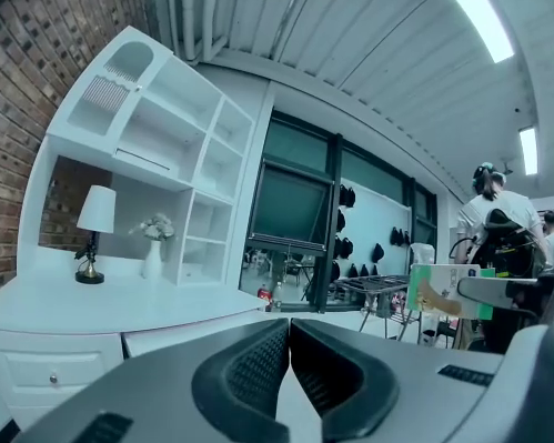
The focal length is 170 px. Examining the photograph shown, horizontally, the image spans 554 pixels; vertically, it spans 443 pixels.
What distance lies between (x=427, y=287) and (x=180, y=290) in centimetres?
88.4

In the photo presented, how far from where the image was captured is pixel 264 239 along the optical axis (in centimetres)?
156.4

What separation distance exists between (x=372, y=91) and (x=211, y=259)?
7.846 ft

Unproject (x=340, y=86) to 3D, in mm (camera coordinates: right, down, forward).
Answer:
(709, -1599, 1616)

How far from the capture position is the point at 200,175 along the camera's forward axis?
1085mm

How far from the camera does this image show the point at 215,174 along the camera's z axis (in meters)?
1.175

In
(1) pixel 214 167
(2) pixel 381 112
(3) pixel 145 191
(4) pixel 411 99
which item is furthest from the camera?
(2) pixel 381 112

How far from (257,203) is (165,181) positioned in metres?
0.914

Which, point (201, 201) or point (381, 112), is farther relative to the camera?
point (381, 112)

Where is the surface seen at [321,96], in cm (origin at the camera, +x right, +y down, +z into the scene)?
(47.0, -140.0, 161.1)

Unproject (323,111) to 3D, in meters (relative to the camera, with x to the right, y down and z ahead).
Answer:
(0.513, -1.265, 1.713)

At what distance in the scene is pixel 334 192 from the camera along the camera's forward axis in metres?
1.836

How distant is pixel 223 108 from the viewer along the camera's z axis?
39.45 inches

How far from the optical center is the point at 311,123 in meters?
1.956

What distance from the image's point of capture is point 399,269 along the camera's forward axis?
7.109ft

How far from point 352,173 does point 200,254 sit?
2.021 m

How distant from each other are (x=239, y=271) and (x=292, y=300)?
862 millimetres

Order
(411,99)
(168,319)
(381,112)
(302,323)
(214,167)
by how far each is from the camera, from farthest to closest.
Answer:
(381,112), (411,99), (214,167), (168,319), (302,323)

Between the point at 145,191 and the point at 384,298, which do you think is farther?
the point at 384,298

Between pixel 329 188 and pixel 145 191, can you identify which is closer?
pixel 145 191

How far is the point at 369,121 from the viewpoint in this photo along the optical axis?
5.870 ft

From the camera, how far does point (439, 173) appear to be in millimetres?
2280

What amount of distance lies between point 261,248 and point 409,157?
8.245 ft
